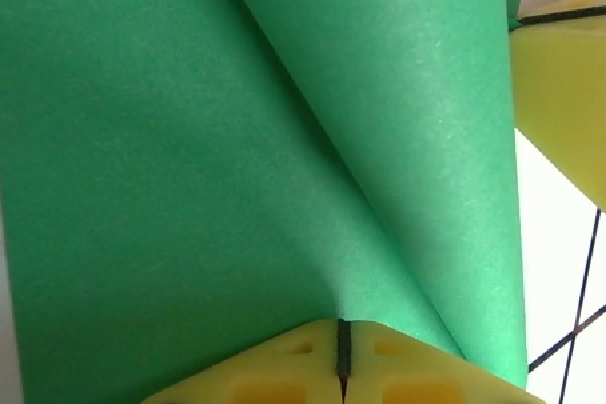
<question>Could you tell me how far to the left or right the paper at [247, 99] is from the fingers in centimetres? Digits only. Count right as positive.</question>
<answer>-1.4</answer>
